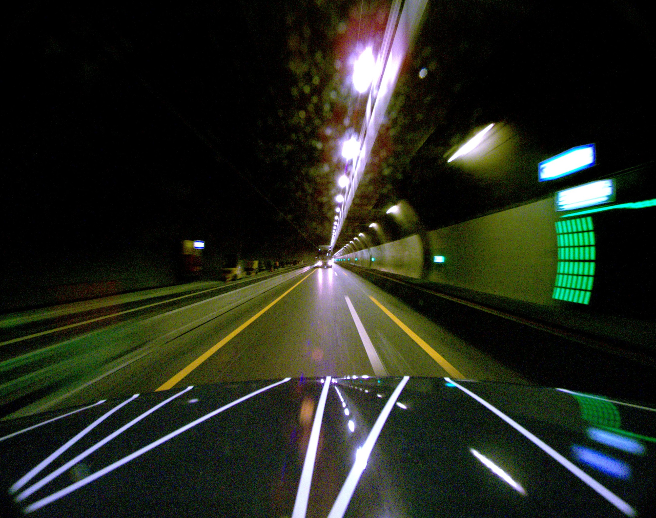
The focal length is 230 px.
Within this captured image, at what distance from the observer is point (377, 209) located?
1929 centimetres

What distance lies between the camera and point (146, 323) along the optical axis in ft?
21.2

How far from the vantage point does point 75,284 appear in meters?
9.50

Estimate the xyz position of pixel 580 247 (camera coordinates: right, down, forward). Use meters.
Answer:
(6.13, -0.34, 5.62)

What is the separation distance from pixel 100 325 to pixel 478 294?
41.6 feet

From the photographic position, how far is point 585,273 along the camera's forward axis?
18.3ft

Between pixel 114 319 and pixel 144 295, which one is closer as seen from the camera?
pixel 114 319

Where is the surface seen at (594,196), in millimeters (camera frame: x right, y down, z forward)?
(5833, -1440, 5074)

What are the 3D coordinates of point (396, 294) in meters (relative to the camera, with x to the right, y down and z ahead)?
(3.01, 1.46, 10.38)

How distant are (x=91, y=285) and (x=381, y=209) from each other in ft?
57.3

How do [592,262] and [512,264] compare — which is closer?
[592,262]

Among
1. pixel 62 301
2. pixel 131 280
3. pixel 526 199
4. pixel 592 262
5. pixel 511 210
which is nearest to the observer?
pixel 592 262

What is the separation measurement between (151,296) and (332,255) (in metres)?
33.4

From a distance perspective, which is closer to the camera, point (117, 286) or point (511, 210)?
point (511, 210)

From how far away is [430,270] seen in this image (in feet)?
46.6

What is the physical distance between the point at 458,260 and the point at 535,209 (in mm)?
4763

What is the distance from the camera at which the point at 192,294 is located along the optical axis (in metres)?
11.9

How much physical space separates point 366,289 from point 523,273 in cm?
632

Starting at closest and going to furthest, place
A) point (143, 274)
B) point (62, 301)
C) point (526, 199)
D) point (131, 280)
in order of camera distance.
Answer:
point (526, 199), point (62, 301), point (131, 280), point (143, 274)

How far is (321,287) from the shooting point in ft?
45.0

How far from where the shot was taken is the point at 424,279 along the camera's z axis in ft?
48.6

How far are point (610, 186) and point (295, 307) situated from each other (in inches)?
329

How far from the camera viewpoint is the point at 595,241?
17.6ft
